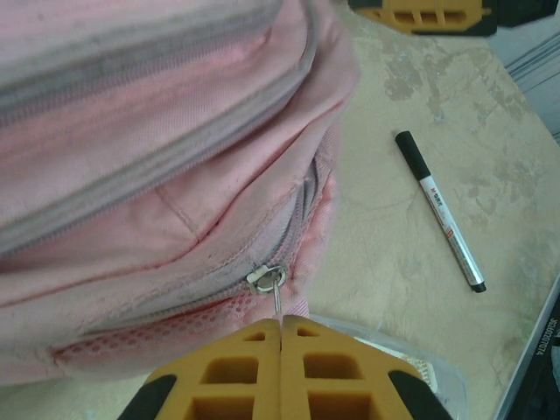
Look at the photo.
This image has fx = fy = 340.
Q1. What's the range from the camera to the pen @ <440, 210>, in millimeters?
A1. around 282 millimeters

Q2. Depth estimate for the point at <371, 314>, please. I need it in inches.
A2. around 9.0 inches

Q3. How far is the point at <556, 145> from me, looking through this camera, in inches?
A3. around 16.7 inches

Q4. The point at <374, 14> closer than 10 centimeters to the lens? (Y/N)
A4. N

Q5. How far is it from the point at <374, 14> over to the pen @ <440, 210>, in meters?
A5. around 0.173 meters

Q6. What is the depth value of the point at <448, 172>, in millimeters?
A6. around 311 millimeters

